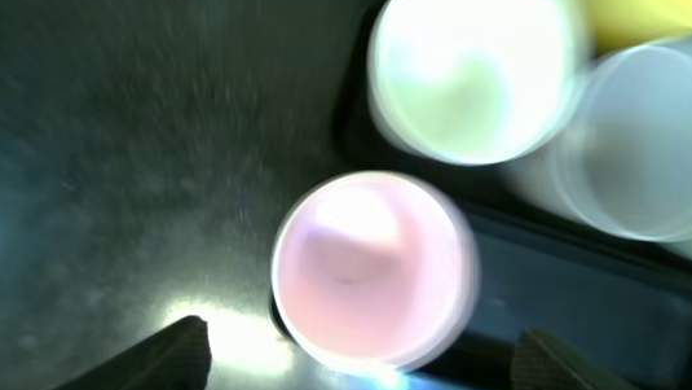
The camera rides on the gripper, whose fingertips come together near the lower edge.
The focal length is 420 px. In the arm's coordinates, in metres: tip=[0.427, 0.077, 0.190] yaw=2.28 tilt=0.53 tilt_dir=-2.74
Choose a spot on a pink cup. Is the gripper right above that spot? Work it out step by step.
Pink cup: pixel (367, 325)
Going straight down, the gripper lands at: (320, 308)
Error right in the image ≈ 0.020 m
Error up in the image ≈ -0.007 m
Image right, in the arm's axes = (cos(yaw), sin(yaw)) = (cos(2.28), sin(2.28)) = (-0.651, 0.759)
Image up, in the arm's axes = (-sin(yaw), cos(yaw)) = (-0.759, -0.651)
Move = error right · image right + error up · image up = 0.020 · (-0.651, 0.759) + (-0.007) · (-0.759, -0.651) = (-0.008, 0.020) m
New position = tip + move = (0.427, 0.077) + (-0.008, 0.020) = (0.419, 0.097) m
Distance to move = √((-0.008)² + 0.020²) = 0.022 m
Lined up (within 0.02 m)? 0.022 ≥ 0.02, so no
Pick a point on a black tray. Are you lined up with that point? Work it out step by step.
Black tray: pixel (661, 316)
Going straight down, the gripper lands at: (320, 308)
Error right in the image ≈ 0.227 m
Error up in the image ≈ -0.020 m
Image right, in the arm's axes = (cos(yaw), sin(yaw)) = (cos(2.28), sin(2.28)) = (-0.651, 0.759)
Image up, in the arm's axes = (-sin(yaw), cos(yaw)) = (-0.759, -0.651)
Move = error right · image right + error up · image up = 0.227 · (-0.651, 0.759) + (-0.020) · (-0.759, -0.651) = (-0.133, 0.185) m
New position = tip + move = (0.427, 0.077) + (-0.133, 0.185) = (0.294, 0.262) m
Distance to move = √((-0.133)² + 0.185²) = 0.228 m
Lined up (within 0.02 m)? 0.228 ≥ 0.02, so no
